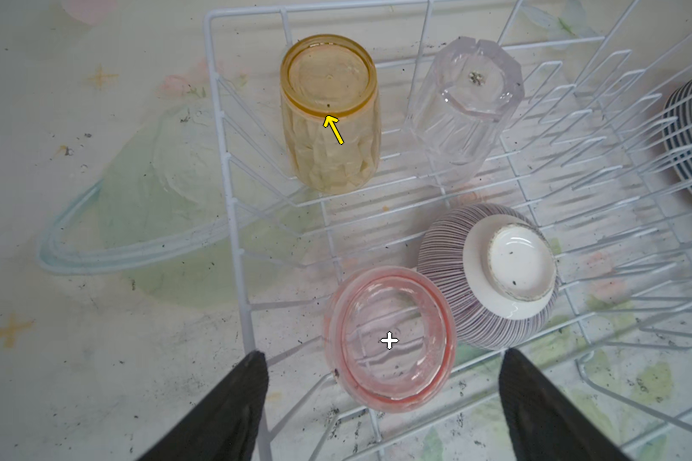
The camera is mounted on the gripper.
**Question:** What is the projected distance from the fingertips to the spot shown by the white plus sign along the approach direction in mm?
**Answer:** About 109 mm.

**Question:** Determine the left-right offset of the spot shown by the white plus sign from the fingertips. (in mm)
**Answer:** Right by 6 mm.

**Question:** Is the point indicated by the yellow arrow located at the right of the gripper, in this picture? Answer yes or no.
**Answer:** No.

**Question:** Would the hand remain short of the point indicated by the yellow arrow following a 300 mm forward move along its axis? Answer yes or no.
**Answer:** No.

